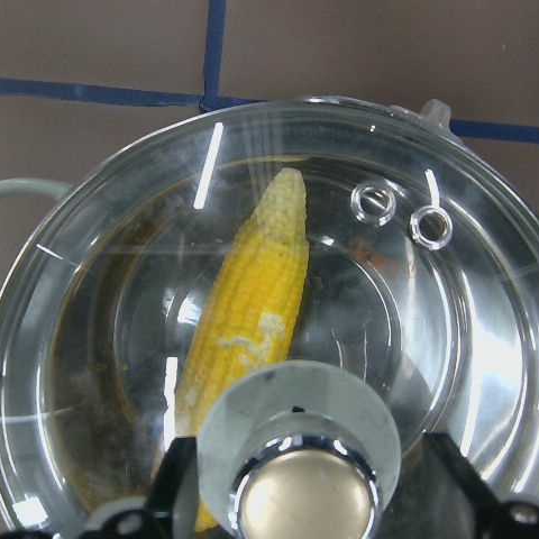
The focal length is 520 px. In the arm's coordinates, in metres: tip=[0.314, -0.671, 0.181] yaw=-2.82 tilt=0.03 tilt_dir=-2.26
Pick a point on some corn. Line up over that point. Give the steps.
Corn: at (246, 326)
Where the gripper would land: (307, 457)
Gap right in the image ≈ -0.020 m
Gap up in the image ≈ 0.025 m
Image right, in the arm's axes = (cos(yaw), sin(yaw)) = (cos(-2.82), sin(-2.82)) = (-0.949, -0.316)
Image up, in the arm's axes = (-sin(yaw), cos(yaw)) = (0.316, -0.949)
Move = gap right × image right + gap up × image up = -0.020 × (-0.949, -0.316) + 0.025 × (0.316, -0.949) = (0.027, -0.017) m
Target = tip + move = (0.314, -0.671) + (0.027, -0.017) = (0.341, -0.688) m
Distance to move = √(0.027² + (-0.017)²) = 0.032 m
Lined up to begin with (within 0.02 m)? 0.032 ≥ 0.02, so no
